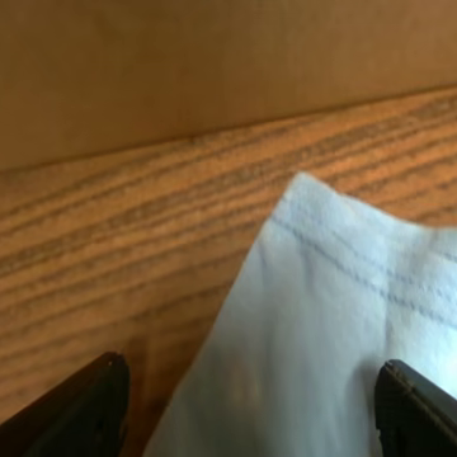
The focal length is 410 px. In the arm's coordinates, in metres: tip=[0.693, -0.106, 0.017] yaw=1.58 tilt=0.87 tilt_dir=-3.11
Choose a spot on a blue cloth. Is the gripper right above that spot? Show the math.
Blue cloth: pixel (364, 290)
Where the gripper would land: (252, 380)
Gap right in the picture ≈ 0.032 m
Gap up in the picture ≈ 0.025 m
Picture right, in the arm's axes = (cos(yaw), sin(yaw)) = (cos(1.58), sin(1.58)) = (-0.009, 1.000)
Picture up, in the arm's axes = (-sin(yaw), cos(yaw)) = (-1.000, -0.009)
Move = gap right × picture right + gap up × picture up = 0.032 × (-0.009, 1.000) + 0.025 × (-1.000, -0.009) = (-0.025, 0.032) m
Target = tip + move = (0.693, -0.106) + (-0.025, 0.032) = (0.668, -0.074) m
Distance to move = √((-0.025)² + 0.032²) = 0.041 m
Lined up (within 0.02 m)? 0.041 ≥ 0.02, so no
